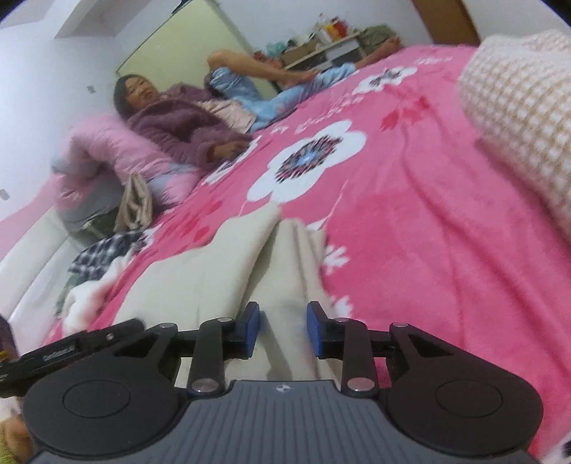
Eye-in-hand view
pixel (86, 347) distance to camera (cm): 15.2
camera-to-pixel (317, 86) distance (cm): 92.1
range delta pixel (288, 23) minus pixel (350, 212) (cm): 136.5
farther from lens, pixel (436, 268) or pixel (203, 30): pixel (203, 30)
